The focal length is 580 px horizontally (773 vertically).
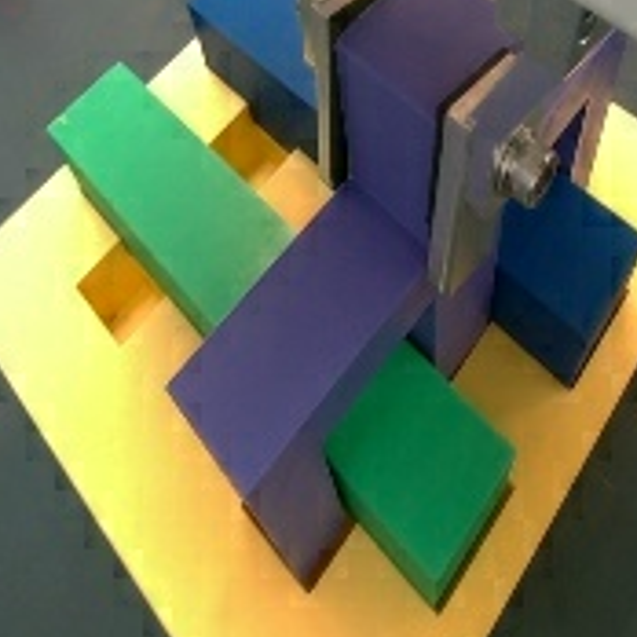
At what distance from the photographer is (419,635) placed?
16.9 cm

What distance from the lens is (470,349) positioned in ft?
0.656

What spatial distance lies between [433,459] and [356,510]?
0.029 m

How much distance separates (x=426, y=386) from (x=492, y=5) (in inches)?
3.22

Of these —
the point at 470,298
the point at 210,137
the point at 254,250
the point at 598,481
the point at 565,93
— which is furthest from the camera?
the point at 210,137

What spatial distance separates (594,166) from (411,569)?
5.67 inches

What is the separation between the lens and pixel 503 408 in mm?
192

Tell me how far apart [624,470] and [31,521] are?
257mm

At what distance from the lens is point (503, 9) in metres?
0.099

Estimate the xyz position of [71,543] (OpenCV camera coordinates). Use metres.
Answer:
(-0.107, 0.073, 0.257)

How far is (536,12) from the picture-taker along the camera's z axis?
0.094 m

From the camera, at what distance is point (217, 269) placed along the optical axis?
0.199 metres

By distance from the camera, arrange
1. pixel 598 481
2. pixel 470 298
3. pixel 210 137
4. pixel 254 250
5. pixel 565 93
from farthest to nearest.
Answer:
pixel 210 137
pixel 598 481
pixel 254 250
pixel 470 298
pixel 565 93

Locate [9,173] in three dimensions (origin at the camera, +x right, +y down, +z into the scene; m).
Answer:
(-0.181, -0.064, 0.351)

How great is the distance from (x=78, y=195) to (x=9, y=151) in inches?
5.19

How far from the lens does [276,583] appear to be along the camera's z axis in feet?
0.598

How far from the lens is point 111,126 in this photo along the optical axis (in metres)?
0.234

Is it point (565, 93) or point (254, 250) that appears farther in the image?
point (254, 250)

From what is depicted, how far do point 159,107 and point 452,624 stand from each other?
180 mm

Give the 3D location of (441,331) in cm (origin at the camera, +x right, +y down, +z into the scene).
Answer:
(3.7, 0.3, 17.0)

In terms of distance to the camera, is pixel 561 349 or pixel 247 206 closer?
pixel 561 349

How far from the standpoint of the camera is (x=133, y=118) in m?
0.234

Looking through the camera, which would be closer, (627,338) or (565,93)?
(565,93)
